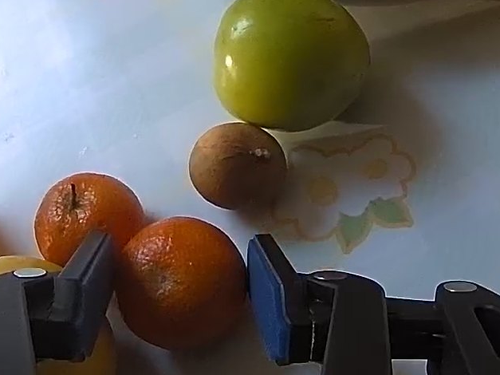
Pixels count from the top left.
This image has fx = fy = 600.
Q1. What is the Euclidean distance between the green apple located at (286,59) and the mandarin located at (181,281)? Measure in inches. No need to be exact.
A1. Approximately 3 inches

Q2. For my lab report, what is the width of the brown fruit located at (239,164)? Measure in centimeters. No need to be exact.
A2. Approximately 3 centimeters

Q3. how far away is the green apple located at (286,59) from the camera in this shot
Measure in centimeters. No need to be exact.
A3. Approximately 17 centimeters

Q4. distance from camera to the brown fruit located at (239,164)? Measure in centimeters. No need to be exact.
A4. Approximately 17 centimeters

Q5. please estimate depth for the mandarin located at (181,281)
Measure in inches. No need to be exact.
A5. Approximately 5 inches

